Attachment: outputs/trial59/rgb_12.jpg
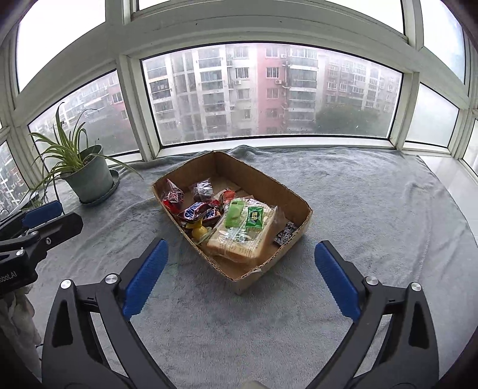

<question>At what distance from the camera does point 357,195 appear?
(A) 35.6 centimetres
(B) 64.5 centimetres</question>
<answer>(A) 35.6 centimetres</answer>
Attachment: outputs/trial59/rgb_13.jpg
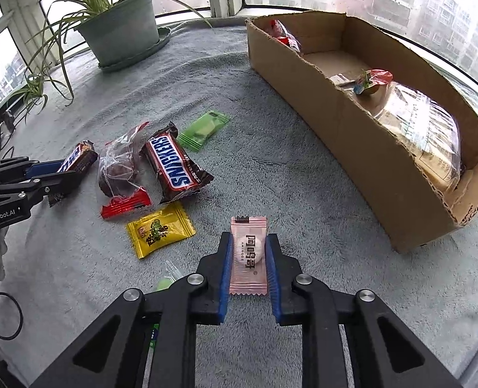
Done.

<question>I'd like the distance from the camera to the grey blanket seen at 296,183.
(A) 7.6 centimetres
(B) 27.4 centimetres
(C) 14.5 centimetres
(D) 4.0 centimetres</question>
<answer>(C) 14.5 centimetres</answer>
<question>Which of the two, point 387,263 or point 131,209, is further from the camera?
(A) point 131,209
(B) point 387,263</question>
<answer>(A) point 131,209</answer>
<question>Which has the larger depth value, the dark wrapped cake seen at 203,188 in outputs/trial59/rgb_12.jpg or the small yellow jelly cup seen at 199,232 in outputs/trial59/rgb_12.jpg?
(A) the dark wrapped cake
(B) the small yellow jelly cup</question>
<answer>(A) the dark wrapped cake</answer>
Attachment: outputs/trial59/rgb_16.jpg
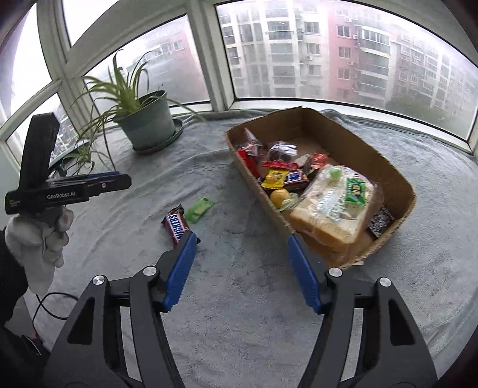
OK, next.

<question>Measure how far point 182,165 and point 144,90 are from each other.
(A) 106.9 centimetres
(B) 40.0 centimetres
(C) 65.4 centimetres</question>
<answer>(B) 40.0 centimetres</answer>
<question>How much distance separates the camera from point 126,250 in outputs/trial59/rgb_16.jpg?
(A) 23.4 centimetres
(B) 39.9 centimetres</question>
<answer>(A) 23.4 centimetres</answer>
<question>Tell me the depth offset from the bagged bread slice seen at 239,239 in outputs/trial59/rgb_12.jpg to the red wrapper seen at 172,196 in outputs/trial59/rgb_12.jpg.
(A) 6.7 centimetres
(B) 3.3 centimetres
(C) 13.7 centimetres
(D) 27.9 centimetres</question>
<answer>(A) 6.7 centimetres</answer>
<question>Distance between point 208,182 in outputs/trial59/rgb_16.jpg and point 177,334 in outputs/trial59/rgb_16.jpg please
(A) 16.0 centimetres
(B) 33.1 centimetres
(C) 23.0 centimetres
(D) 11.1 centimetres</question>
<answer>(C) 23.0 centimetres</answer>
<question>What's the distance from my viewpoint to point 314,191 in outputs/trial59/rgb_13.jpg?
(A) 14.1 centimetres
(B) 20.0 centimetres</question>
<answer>(A) 14.1 centimetres</answer>
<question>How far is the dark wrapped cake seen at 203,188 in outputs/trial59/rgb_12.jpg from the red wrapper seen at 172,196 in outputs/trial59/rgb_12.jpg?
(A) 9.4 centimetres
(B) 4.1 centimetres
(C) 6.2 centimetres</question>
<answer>(C) 6.2 centimetres</answer>
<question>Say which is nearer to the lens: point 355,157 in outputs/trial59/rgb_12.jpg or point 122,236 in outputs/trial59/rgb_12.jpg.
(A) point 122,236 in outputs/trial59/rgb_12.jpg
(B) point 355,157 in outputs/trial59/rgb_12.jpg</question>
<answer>(A) point 122,236 in outputs/trial59/rgb_12.jpg</answer>
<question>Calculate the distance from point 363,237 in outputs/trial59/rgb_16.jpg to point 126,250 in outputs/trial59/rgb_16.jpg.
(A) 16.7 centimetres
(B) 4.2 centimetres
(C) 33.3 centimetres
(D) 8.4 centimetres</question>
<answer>(C) 33.3 centimetres</answer>
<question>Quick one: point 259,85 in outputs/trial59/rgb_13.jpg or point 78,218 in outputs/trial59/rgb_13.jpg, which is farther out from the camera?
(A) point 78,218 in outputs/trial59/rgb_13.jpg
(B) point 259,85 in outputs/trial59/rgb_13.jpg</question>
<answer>(B) point 259,85 in outputs/trial59/rgb_13.jpg</answer>
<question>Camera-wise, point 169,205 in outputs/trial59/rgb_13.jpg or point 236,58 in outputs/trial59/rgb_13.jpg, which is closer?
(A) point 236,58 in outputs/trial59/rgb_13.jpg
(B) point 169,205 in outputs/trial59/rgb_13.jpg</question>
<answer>(B) point 169,205 in outputs/trial59/rgb_13.jpg</answer>
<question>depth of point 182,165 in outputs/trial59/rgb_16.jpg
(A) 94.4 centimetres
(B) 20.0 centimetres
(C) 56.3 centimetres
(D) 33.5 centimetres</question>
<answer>(D) 33.5 centimetres</answer>
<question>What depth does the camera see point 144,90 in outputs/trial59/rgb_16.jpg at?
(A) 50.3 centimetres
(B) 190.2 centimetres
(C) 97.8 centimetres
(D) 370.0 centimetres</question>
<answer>(A) 50.3 centimetres</answer>
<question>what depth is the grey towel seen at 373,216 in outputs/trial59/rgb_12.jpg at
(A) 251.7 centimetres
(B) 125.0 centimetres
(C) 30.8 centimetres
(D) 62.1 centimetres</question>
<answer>(C) 30.8 centimetres</answer>
